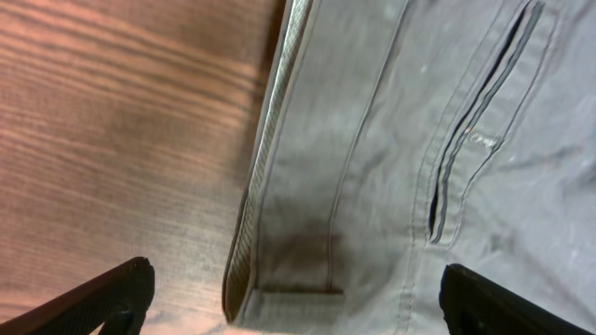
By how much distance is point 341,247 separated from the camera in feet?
0.633

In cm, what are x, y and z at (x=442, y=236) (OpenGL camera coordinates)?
(9.3, -4.5, -19.6)

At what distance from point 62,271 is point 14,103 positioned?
99 mm

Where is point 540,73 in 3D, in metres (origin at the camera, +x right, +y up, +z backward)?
(0.138, 0.055, -0.171)

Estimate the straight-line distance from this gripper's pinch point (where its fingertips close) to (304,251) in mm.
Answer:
98

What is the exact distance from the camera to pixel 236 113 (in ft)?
0.537

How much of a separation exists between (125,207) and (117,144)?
37mm

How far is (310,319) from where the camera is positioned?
20.3 cm

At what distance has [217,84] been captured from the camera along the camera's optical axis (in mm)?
159

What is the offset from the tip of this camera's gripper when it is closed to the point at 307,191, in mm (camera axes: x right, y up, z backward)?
(6, 20, -84)

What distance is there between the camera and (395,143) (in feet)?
0.580

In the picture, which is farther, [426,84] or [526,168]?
[526,168]

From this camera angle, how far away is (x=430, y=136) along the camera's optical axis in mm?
178

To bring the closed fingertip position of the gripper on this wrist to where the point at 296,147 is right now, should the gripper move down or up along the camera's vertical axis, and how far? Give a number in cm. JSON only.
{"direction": "up", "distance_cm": 4.5}

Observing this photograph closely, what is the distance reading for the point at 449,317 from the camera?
3.59 inches

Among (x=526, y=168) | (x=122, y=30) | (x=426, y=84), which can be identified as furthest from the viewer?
(x=526, y=168)

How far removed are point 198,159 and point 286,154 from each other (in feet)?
0.161

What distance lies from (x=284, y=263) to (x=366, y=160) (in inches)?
3.25

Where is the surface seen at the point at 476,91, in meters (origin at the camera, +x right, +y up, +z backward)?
(0.101, 0.044, -0.172)

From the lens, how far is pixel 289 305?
0.198 meters

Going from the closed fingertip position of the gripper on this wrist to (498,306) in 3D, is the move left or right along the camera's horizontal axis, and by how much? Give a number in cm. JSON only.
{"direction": "right", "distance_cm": 4.7}

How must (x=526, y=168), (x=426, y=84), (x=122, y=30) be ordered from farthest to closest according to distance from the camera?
(x=526, y=168)
(x=426, y=84)
(x=122, y=30)

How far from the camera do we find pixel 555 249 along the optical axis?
0.680 ft

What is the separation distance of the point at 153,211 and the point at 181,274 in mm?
44

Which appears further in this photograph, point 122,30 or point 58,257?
point 58,257

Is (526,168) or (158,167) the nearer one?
(158,167)

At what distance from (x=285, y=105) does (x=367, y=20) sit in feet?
0.201
